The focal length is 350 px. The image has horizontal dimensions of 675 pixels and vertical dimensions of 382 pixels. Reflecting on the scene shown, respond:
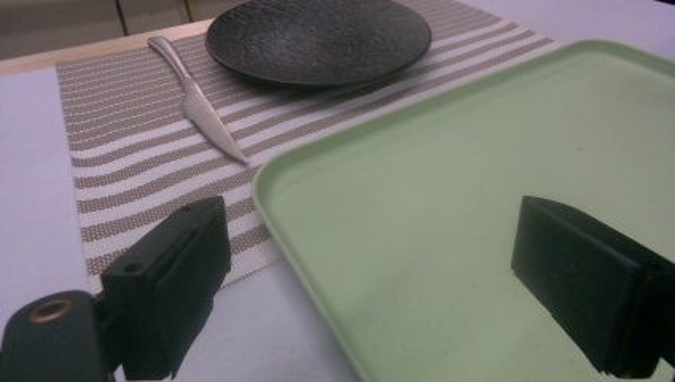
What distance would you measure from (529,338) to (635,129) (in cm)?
21.0

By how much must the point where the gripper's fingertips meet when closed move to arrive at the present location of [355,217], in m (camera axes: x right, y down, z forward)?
(0.001, 0.007, 0.083)

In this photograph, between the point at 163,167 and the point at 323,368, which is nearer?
the point at 323,368

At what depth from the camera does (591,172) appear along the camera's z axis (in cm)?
22.7

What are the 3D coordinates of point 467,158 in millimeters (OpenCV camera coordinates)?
(87, -22, 233)

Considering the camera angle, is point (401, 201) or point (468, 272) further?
point (401, 201)

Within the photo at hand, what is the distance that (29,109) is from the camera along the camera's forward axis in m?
0.267

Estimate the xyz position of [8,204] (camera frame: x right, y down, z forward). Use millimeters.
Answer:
(-191, 8, 199)

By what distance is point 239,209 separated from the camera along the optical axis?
201mm

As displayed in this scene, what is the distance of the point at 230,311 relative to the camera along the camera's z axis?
6.29 inches

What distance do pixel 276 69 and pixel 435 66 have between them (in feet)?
0.479

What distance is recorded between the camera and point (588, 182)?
0.220 metres

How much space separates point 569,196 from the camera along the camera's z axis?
0.694ft

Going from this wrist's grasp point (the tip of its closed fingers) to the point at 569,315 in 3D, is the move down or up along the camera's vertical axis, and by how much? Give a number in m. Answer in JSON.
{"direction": "down", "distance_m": 0.020}

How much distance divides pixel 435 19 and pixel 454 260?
0.319 metres

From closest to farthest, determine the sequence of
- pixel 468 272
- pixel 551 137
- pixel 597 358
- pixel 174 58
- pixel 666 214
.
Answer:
pixel 597 358, pixel 468 272, pixel 666 214, pixel 551 137, pixel 174 58

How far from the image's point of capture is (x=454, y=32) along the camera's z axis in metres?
0.370

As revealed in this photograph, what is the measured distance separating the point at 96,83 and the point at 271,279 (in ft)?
0.832

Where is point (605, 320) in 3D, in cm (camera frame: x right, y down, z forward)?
(5.3, 2.5, 6.7)

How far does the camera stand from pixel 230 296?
0.540ft

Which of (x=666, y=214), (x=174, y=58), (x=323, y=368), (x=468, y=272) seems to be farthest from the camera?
(x=174, y=58)

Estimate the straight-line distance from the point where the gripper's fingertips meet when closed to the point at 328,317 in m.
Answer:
0.062

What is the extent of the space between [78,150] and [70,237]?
79 mm

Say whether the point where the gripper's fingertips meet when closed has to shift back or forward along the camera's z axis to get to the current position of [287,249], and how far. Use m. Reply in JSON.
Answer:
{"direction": "forward", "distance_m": 0.057}

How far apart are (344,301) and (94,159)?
0.190m

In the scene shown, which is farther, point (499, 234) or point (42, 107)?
point (42, 107)

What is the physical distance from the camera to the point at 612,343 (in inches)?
2.60
